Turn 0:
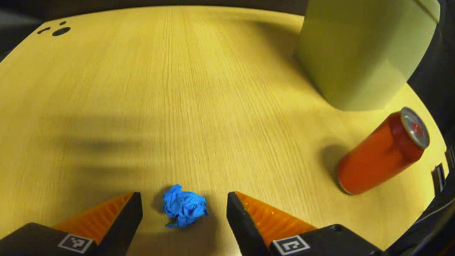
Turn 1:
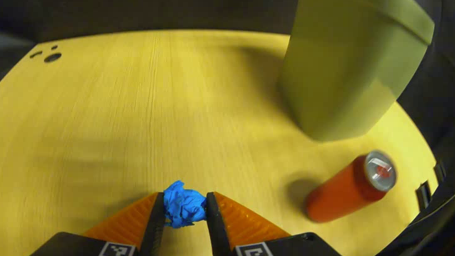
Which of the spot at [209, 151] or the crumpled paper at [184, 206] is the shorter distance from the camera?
crumpled paper at [184, 206]

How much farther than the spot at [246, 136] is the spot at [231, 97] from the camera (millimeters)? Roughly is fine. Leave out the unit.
58

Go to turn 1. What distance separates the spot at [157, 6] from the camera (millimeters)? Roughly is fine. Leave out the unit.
397

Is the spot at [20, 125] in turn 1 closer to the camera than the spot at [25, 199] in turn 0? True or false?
False.

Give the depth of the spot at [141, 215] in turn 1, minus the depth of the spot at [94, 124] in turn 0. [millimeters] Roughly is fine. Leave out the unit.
-97

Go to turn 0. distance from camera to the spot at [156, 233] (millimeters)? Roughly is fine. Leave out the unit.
150

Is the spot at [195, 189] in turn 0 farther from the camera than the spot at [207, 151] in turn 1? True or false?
False.

